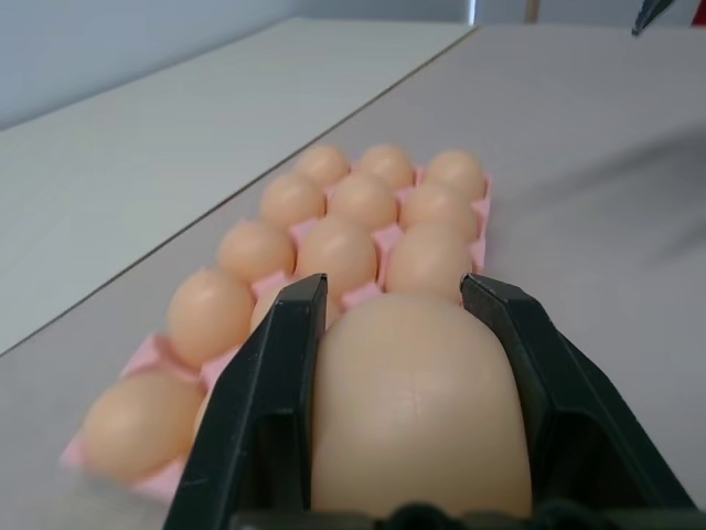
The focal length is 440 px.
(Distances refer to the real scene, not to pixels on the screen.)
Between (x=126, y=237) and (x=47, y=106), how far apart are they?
0.37 metres

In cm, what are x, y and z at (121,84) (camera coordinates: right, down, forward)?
(-32.1, -25.4, 59.7)

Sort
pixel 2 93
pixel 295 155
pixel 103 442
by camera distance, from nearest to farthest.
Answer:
1. pixel 103 442
2. pixel 295 155
3. pixel 2 93

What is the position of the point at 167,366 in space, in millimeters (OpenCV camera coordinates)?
(-75, 40, 174)

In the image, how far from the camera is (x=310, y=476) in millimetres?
65

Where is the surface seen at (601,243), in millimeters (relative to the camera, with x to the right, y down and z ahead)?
(140, -13, 243)

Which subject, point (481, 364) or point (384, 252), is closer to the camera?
point (481, 364)

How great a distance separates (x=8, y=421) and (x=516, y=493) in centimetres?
22.0

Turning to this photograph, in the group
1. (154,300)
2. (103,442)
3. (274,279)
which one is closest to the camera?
(103,442)

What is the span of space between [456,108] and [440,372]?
1.298 feet

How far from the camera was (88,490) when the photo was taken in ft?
0.54

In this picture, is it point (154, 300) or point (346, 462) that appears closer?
point (346, 462)

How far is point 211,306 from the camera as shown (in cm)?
17.6

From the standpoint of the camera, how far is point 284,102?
0.47m

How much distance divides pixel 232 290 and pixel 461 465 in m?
0.14

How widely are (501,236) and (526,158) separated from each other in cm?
10.3

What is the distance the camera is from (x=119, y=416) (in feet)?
0.47

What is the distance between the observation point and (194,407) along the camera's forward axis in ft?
0.50

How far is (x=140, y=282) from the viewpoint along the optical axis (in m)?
0.26

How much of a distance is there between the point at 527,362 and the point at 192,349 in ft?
0.47

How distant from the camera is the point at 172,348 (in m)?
0.18

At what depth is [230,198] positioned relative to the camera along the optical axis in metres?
0.32

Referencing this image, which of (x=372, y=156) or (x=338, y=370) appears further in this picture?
(x=372, y=156)
